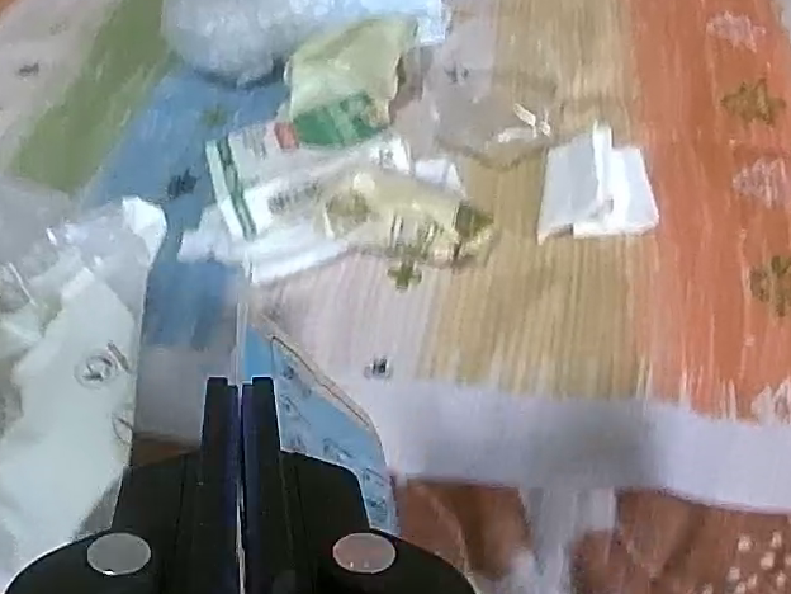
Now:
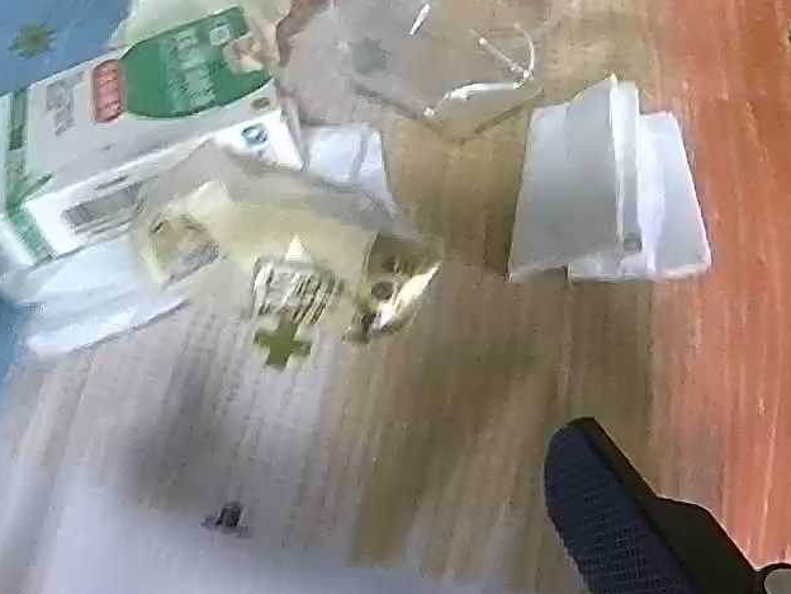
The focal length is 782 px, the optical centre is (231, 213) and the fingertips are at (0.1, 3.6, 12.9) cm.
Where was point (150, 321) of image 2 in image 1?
[324, 261]
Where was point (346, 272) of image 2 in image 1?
[445, 223]
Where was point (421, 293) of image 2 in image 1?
[487, 241]
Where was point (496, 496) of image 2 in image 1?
[539, 351]
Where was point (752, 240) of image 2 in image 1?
[691, 214]
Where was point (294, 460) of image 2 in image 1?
[418, 333]
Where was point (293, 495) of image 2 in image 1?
[418, 353]
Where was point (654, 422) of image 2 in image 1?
[632, 310]
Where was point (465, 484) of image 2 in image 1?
[520, 344]
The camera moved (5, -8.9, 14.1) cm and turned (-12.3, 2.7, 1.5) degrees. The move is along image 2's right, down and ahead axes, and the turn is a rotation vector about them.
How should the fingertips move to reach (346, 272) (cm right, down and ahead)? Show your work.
Match in image 1: (445, 223)
Lens distortion: small
Corrected for the turn = (445, 223) rotated by (12.3, -2.7, -1.5) degrees = (408, 49)
Shift in y = 49 − 272 = -223 px
Pixels from centre = 49 − 213 = -164 px
Depth = (focal length × move down − pixels from centre × move ahead) / shift = (782 × (-8.9) − (-164) × 14.1) / (-223) = (-6959.8 − (-2312.4)) / (-223) = -4647.4 / (-223) = 20.8 cm
Right of the camera = (x − centre x) × depth / focal length = (346 − 231) × 20.8 / 782 = 3.1 cm
Down from the camera = (y − centre y) × depth / focal length = (272 − 213) × 20.8 / 782 = 1.6 cm
Offset = (right, down, depth) − fingertips = (3.1, 1.6, 20.8) − (0.1, 3.6, 12.9) = (3.0, -2.0, 7.9) cm
Between the fingers? no
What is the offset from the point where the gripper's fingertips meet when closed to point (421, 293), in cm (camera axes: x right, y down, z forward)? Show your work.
Match in image 1: (487, 241)
Lens distortion: small
Corrected for the turn = (487, 241) rotated by (12.3, -2.7, -1.5) degrees = (449, 66)
Shift in y = 66 − 293 = -227 px
Pixels from centre = 66 − 213 = -147 px
Depth = (focal length × move down − pixels from centre × move ahead) / shift = (782 × (-8.9) − (-147) × 14.1) / (-227) = (-6959.8 − (-2072.7)) / (-227) = -4887.1 / (-227) = 21.5 cm
Right of the camera ≈ 5.4 cm
Down from the camera ≈ 2.3 cm
Offset = (right, down, depth) − fingertips = (5.4, 2.3, 21.5) − (0.1, 3.6, 12.9) = (5.3, -1.3, 8.6) cm
Between the fingers? no
